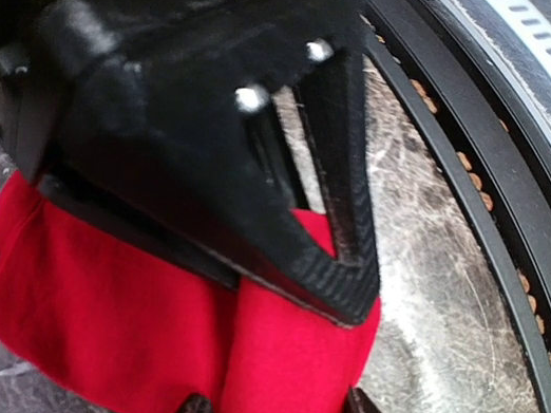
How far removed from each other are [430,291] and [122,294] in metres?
0.10

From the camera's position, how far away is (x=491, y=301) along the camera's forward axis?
10.4 centimetres

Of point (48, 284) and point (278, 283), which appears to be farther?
point (48, 284)

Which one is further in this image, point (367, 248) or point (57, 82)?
point (367, 248)

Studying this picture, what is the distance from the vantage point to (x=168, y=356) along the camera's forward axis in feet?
0.32

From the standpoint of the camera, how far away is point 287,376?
0.257ft

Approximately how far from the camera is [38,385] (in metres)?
0.10

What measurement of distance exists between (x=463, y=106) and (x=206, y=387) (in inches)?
5.46

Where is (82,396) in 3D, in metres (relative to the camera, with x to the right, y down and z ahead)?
(-0.061, 0.061, 0.094)

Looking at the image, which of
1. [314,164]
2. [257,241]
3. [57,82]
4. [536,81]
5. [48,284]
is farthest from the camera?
[536,81]

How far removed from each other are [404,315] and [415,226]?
2.9 centimetres

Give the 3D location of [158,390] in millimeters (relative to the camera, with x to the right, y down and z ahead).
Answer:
(-34, 54, 93)

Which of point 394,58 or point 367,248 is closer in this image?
point 367,248

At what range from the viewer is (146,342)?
0.323 feet

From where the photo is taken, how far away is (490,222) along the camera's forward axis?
11.4 centimetres

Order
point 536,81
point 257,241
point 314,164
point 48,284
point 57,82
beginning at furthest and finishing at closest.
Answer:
point 536,81 → point 48,284 → point 314,164 → point 257,241 → point 57,82

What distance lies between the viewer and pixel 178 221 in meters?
0.05

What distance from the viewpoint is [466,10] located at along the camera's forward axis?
5.85 inches

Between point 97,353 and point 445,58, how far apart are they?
0.18 m

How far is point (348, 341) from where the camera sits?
8.6 centimetres

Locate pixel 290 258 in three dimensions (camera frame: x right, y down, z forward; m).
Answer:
(0.003, 0.009, 0.064)

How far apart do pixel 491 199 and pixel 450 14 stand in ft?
0.32

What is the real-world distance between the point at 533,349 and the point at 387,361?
0.183 feet
